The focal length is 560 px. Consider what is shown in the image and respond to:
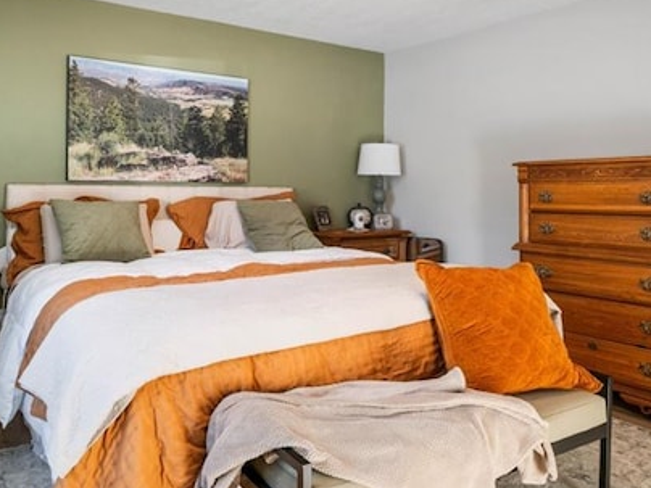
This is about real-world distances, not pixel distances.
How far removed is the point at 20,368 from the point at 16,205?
136 cm

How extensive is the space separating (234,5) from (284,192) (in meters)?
1.43

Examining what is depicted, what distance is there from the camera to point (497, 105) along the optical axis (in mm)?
4179

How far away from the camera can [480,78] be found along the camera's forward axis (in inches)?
168

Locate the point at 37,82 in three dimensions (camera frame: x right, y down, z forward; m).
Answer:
(-1.79, -1.00, 3.25)

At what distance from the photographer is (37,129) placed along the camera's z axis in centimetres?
328

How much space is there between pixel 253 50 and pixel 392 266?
2282 mm

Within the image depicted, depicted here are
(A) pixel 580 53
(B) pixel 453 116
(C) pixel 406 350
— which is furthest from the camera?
(B) pixel 453 116

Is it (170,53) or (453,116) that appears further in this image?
(453,116)

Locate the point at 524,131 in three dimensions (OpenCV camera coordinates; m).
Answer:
(1.41, -0.81, 4.03)

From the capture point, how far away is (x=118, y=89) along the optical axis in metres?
3.53

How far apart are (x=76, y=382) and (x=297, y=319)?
0.70 m

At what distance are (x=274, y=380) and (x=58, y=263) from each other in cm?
174

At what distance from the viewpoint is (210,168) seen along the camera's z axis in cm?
399

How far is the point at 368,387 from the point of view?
1767mm

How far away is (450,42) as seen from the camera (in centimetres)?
445

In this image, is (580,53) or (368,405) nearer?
(368,405)

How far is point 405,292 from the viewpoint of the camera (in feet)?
7.37

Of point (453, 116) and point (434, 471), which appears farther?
point (453, 116)

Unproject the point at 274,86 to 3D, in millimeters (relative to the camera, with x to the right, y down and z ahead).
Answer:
(-406, -1256, 4300)

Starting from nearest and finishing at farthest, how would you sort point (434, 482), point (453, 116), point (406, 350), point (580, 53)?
point (434, 482)
point (406, 350)
point (580, 53)
point (453, 116)

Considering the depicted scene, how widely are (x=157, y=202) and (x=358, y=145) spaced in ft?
6.60

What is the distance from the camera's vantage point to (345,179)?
4.83m
